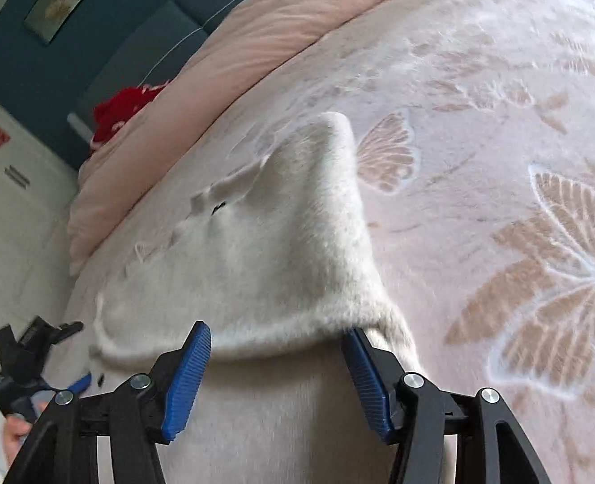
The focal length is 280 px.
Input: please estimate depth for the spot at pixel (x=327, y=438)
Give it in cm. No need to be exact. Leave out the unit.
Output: 10
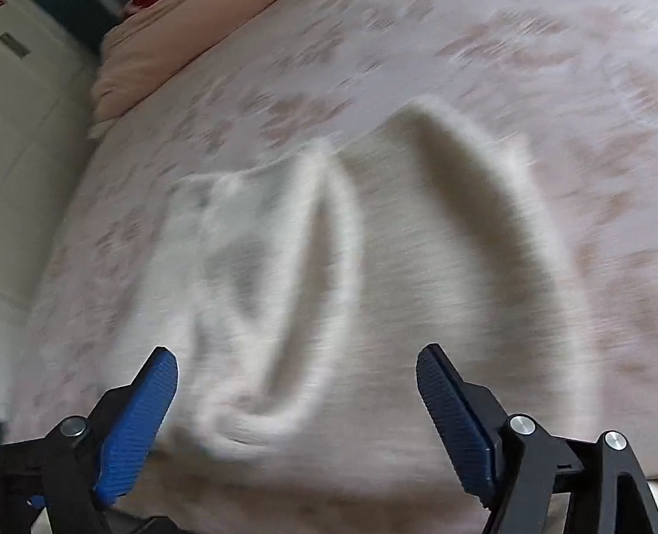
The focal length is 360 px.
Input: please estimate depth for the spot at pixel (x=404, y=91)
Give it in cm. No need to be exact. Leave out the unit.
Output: 33
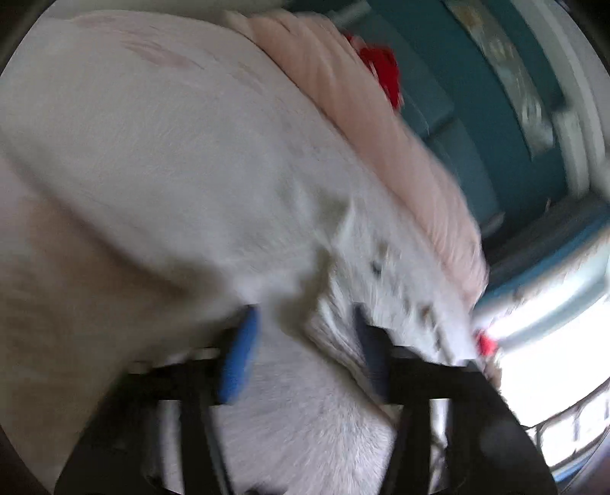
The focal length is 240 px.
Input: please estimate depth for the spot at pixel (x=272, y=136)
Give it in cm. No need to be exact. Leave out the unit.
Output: 26
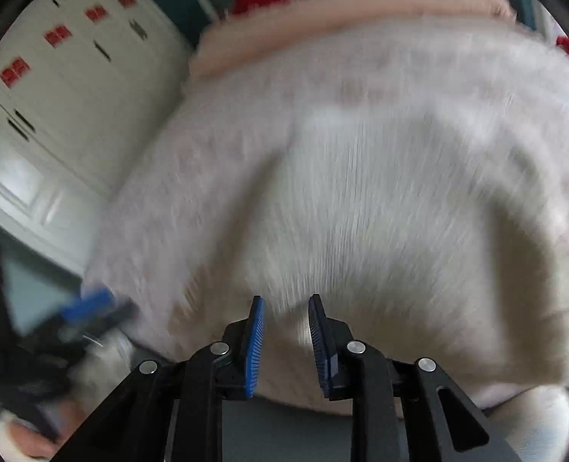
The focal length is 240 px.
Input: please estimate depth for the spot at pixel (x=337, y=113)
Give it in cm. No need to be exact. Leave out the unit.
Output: 31
